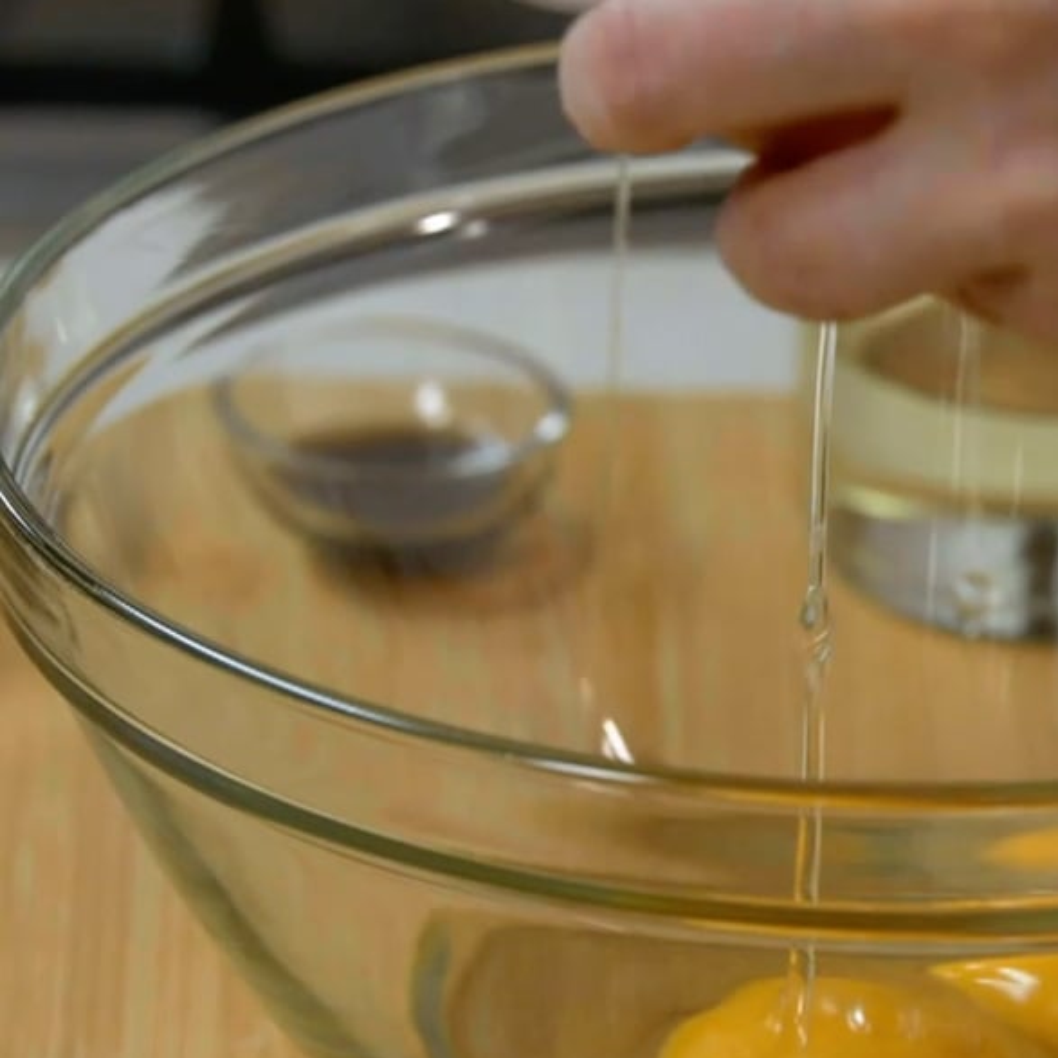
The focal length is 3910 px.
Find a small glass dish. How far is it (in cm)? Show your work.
Pixel: (393, 433)
Edge pixels: (220, 419), (559, 440)
Apparent span = √((559 - 220)² + (440 - 419)²) = 340 px
Physical span ≈ 5.9 cm
Depth = focal length × physical span / apparent span = 3910 × 5.9 / 340 = 67.8 cm
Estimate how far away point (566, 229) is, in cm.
63.5
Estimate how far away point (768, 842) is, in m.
0.44
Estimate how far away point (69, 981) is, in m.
0.57
